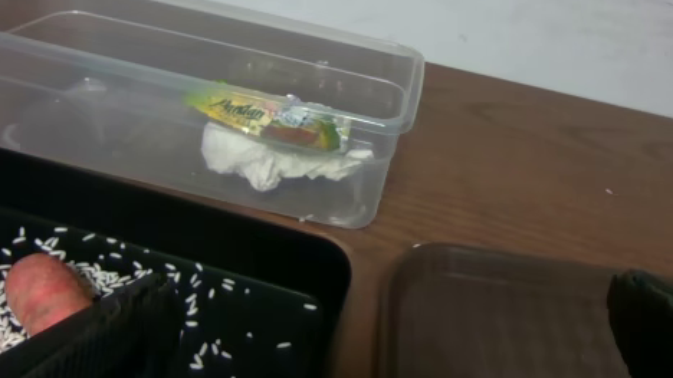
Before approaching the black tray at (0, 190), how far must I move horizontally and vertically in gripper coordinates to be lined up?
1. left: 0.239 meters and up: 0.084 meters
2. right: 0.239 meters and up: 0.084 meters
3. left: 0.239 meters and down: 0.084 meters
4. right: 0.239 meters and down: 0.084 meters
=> 3.
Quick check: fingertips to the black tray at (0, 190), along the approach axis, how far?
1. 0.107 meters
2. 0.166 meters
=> 2.
